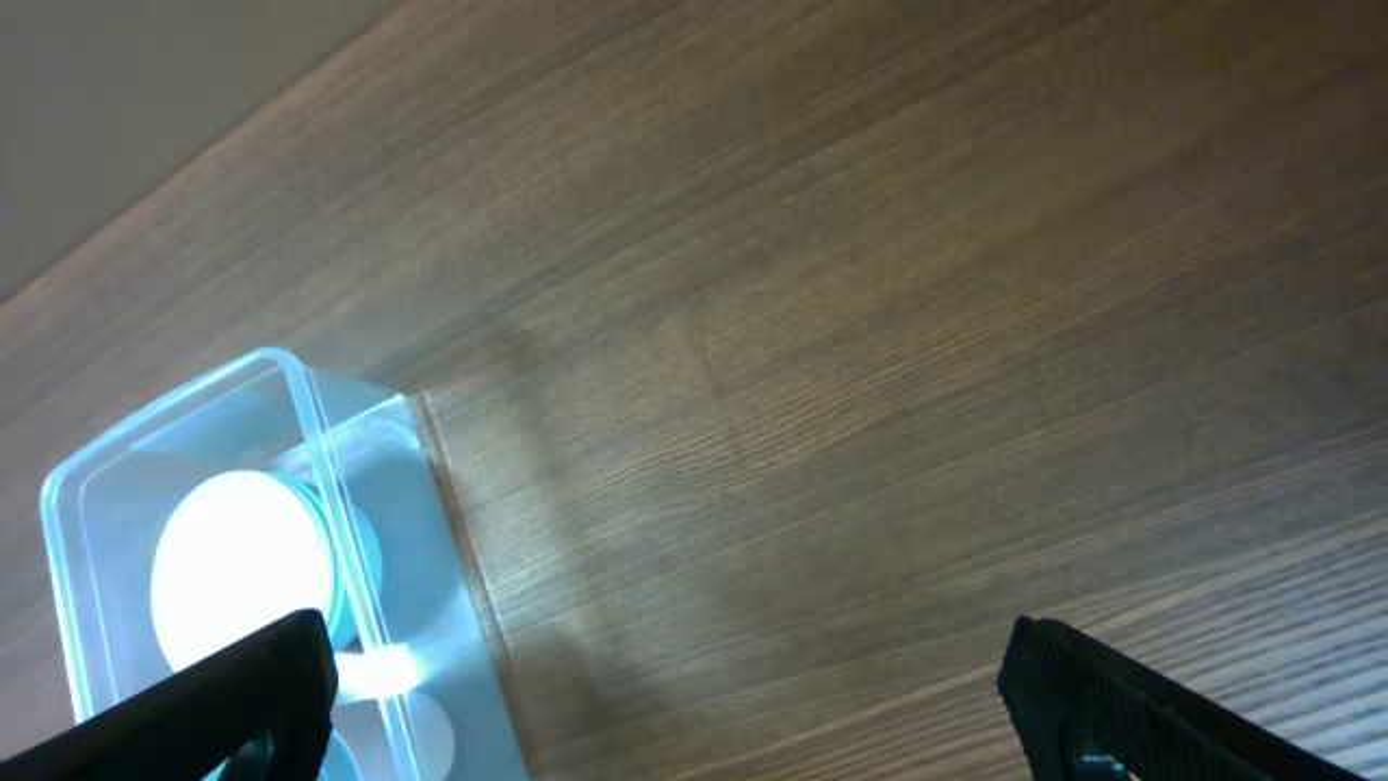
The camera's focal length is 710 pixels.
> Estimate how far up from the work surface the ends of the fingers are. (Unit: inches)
The tips are 10.4 inches up.
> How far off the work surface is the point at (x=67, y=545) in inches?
It's 3.6 inches up.
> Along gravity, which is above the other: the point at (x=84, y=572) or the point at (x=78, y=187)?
It's the point at (x=84, y=572).
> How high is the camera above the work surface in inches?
It's 14.1 inches up.
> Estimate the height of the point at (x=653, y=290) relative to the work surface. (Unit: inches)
Its height is 0.0 inches.
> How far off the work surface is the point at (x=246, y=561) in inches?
It's 2.6 inches up.
